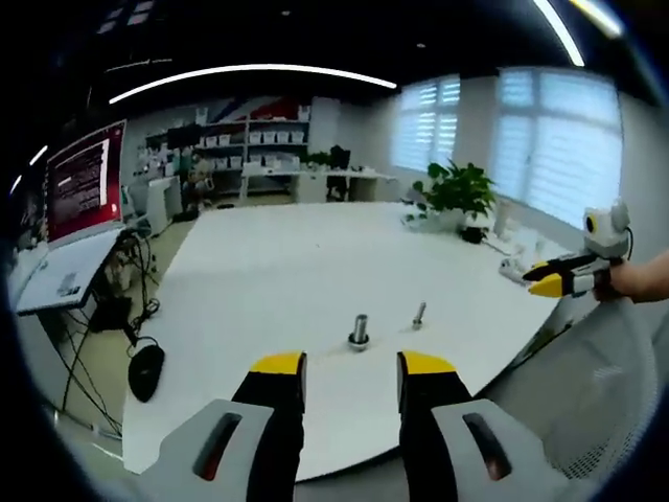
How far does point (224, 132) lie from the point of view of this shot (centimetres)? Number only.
401.5

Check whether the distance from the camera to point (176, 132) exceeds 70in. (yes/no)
yes

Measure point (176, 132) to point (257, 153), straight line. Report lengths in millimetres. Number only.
2231

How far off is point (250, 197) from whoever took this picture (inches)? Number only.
173.3

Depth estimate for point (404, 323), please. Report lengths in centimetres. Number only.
42.7

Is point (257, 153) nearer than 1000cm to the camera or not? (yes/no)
yes

